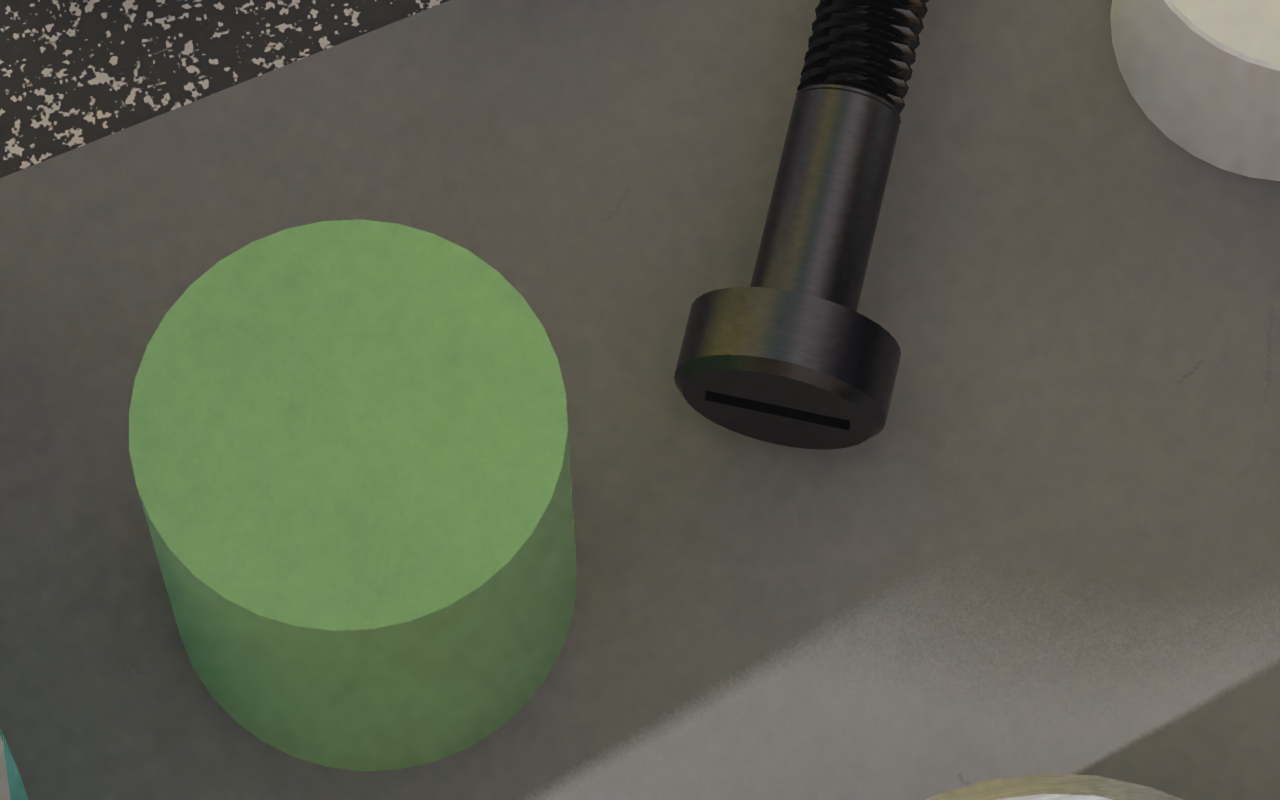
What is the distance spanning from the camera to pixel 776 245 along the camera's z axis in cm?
72.9

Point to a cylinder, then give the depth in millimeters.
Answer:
[359,491], 673 millimeters

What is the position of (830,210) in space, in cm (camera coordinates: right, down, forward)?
(2.7, -2.7, 72.9)

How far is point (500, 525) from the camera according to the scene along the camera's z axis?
0.671 metres

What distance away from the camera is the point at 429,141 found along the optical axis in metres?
0.759

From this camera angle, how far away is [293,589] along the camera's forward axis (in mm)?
668

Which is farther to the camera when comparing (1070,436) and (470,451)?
(1070,436)

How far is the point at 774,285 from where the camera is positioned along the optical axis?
726 mm

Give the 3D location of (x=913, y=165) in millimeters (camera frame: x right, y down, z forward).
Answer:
(40, -34, 757)

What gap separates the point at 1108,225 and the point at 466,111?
3.74 inches

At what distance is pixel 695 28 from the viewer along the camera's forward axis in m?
0.765

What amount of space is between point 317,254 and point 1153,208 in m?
0.136

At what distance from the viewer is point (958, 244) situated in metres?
0.752

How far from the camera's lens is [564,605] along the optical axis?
0.719m

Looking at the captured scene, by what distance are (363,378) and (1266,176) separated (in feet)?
0.494

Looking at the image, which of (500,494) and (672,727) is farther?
(672,727)

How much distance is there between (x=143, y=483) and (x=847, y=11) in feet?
0.438
